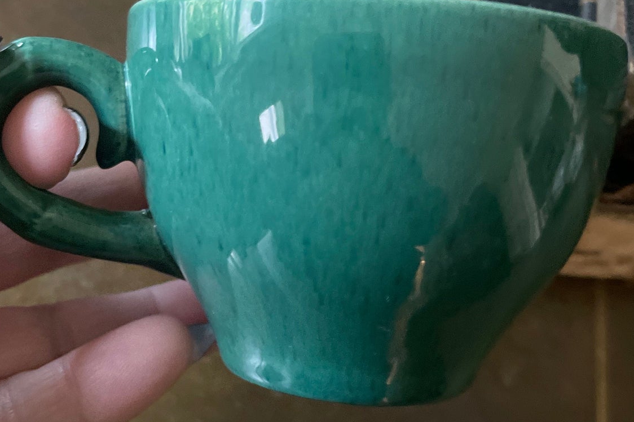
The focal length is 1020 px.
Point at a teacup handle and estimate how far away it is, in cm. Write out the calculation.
Location: (43, 204)
Endpoints: (9, 45), (111, 260)
Size in pixels = √((111 − 9)² + (260 − 45)²) = 238 px
Actual size ≈ 4.9 cm
Distance from the camera = focal length × actual size / size in pixels = 1020 × 4.9 / 238 = 21.0 cm
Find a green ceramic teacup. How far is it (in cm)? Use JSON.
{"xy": [331, 172], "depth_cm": 17.8}
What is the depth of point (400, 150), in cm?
17.5
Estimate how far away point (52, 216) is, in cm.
21.2
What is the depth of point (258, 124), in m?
0.18
